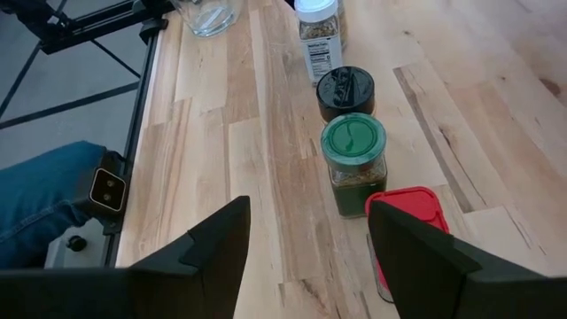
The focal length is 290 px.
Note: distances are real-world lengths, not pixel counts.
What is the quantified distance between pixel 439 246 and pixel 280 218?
0.24 meters

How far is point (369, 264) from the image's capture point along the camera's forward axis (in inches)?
10.09

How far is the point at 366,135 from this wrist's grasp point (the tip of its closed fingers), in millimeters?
108

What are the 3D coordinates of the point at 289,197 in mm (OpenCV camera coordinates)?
(5, 38, 310)

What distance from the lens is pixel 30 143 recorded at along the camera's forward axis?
181.7 cm

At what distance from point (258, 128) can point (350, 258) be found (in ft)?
0.64

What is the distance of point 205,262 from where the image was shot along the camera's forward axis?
0.200 ft

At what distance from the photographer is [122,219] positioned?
34.9 cm

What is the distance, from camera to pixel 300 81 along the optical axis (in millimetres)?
394

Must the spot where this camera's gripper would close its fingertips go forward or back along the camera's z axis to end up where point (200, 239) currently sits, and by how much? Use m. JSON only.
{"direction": "back", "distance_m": 0.039}

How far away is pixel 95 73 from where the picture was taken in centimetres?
204.9

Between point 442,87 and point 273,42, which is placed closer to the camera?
point 442,87

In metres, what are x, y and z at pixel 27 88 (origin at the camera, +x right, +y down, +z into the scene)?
(-1.997, -0.573, 2.202)

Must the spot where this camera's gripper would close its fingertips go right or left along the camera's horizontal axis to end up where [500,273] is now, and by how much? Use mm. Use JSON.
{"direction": "right", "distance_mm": 33}

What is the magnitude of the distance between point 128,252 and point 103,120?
1735mm

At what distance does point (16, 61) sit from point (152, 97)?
305.7 cm

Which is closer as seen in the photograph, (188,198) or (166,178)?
(188,198)

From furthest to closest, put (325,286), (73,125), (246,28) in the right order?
(73,125) → (246,28) → (325,286)

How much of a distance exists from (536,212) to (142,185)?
420mm

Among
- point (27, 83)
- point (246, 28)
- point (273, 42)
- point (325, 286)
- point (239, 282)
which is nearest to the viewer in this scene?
point (239, 282)

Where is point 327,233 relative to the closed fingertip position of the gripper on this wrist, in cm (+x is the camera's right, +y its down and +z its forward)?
(3.1, 5.1, 17.1)

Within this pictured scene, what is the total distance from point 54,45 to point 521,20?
0.84 m

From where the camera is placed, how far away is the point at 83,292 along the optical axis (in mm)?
35

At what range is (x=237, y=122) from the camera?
1.260 ft

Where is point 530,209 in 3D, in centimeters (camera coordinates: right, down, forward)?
(21.3, 4.1, 24.6)

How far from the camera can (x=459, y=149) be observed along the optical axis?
0.947 ft

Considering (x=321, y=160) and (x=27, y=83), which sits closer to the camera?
(x=321, y=160)
